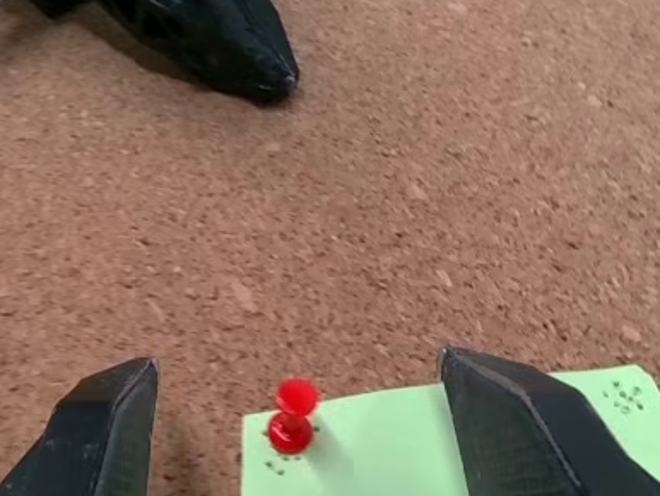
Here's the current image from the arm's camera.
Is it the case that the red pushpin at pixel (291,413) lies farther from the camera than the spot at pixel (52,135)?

No.

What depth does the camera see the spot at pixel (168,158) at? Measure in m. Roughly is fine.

0.16

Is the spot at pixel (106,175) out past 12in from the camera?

No.

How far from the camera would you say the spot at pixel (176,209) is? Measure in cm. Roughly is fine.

15

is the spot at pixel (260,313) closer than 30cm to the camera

Yes.

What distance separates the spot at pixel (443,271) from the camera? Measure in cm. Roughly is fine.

14

